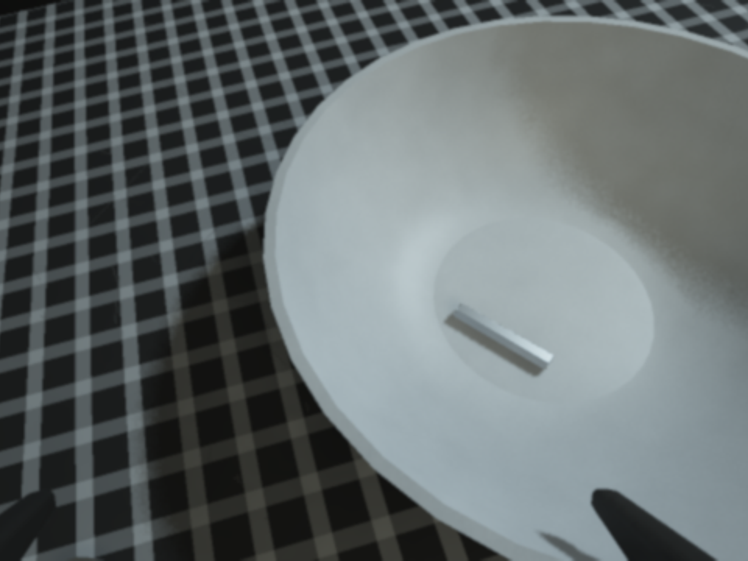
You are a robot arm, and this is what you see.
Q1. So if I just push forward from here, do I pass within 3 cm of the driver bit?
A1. no

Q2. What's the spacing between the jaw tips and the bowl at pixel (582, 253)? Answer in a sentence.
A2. The separation between the fingertips and the bowl measures 12.9 cm.

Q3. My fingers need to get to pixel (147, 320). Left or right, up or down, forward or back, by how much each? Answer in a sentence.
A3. To bring the fingertips to pixel (147, 320), the gripper must move 6.3 cm left, 0.9 cm up and 8.7 cm forward.

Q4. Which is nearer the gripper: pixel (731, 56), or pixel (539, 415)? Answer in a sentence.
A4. Between pixel (539, 415) and pixel (731, 56), the end-of-arm tool is nearest to pixel (539, 415).

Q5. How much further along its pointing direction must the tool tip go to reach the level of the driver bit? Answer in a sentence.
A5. To be level with the driver bit, the gripper must still advance 6.3 cm.

